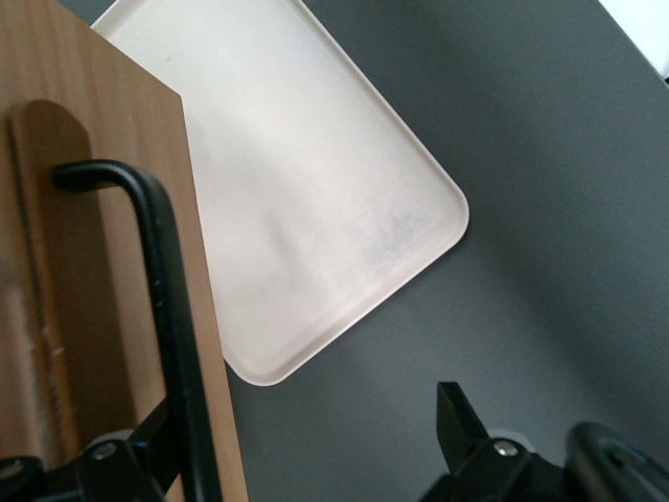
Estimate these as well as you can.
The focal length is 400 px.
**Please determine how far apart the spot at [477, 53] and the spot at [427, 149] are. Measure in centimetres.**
about 9.3 centimetres

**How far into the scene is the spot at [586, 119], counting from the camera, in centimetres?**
about 34.2 centimetres

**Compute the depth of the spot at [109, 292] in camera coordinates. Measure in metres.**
about 0.143 metres

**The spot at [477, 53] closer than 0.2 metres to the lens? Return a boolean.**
false

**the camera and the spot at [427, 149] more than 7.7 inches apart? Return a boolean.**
true

